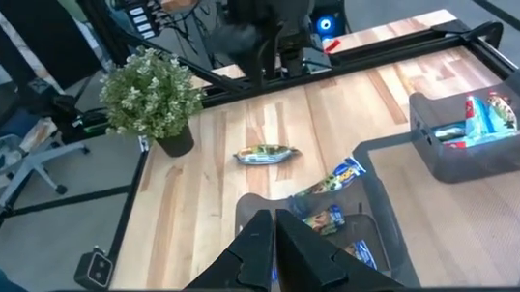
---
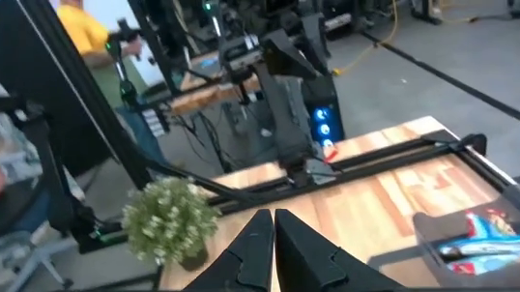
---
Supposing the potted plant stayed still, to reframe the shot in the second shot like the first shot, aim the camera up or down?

down

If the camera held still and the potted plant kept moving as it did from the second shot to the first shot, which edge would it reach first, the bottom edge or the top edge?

the top edge

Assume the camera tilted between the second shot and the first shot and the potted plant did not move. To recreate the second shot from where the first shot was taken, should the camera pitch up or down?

up

